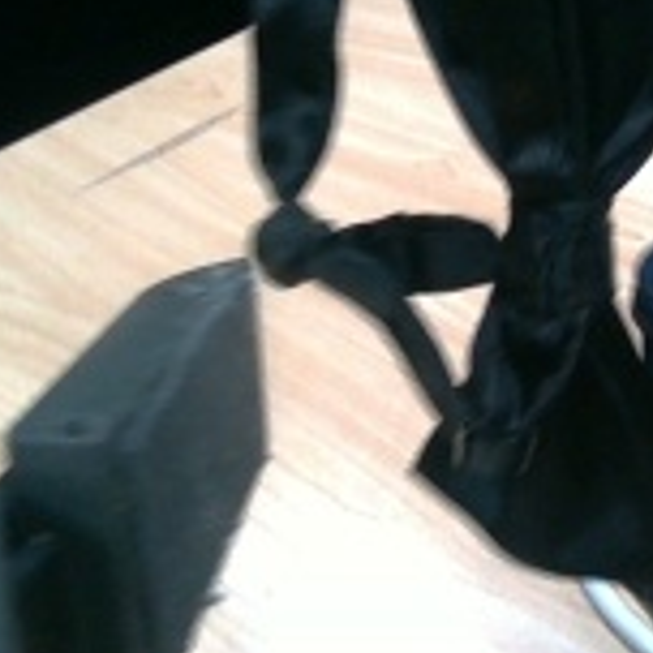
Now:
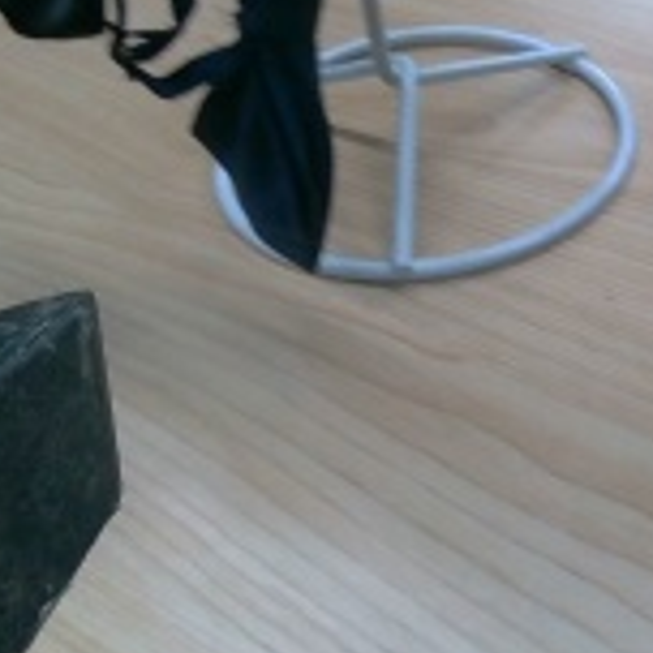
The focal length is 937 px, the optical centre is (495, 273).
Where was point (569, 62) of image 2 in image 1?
out of view
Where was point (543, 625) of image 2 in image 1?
out of view
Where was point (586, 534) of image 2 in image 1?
out of view
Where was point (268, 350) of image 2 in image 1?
out of view
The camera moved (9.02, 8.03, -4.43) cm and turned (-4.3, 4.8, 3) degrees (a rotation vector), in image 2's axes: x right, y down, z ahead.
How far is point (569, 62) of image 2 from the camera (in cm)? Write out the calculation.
In image 1: out of view, so can't triangulate
Depth ≈ 33.2 cm
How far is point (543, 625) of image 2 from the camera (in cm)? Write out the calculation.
In image 1: out of view, so can't triangulate
Depth ≈ 18.8 cm
